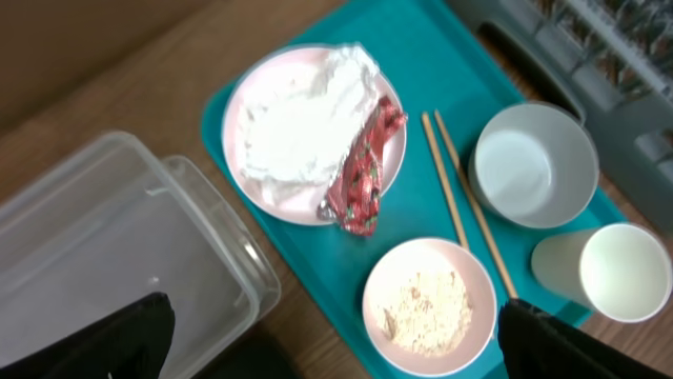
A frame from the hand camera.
(1) Would a person carrying the cup over to the red wrapper have to move it toward the right or the left side of the photo?
Solution: left
(2) If the robot picked up the cup and carried it over to the red wrapper, would it move up or down in the image?
Solution: up
